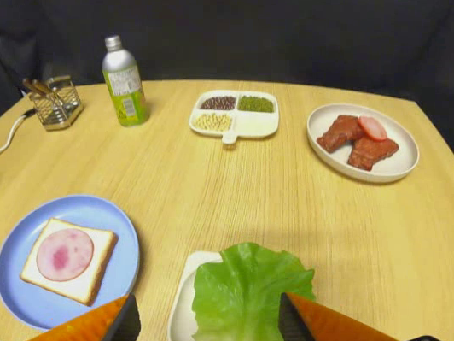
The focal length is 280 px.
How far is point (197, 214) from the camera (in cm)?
36.8
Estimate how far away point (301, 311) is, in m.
0.118
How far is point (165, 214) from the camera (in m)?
0.371
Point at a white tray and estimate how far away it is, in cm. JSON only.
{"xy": [254, 123], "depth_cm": 47.8}
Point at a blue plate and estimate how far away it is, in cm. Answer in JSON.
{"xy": [37, 307], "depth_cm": 25.5}
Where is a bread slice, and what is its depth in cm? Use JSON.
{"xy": [79, 288], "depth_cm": 26.8}
